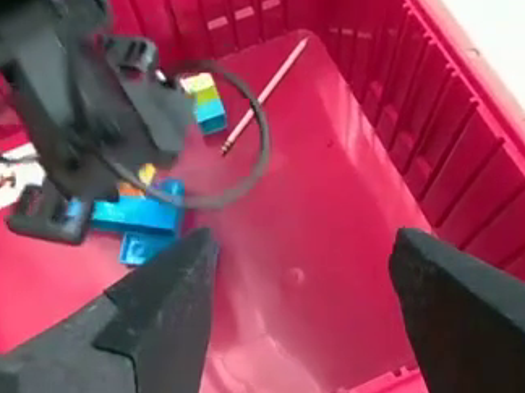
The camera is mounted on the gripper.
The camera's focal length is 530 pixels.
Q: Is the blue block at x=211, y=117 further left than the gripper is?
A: yes
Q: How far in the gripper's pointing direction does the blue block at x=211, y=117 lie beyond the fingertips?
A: About 16.4 inches along the axis.
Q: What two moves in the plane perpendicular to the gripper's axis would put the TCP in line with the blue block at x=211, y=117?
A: The gripper should go 2.3 inches left and 3.6 inches down.
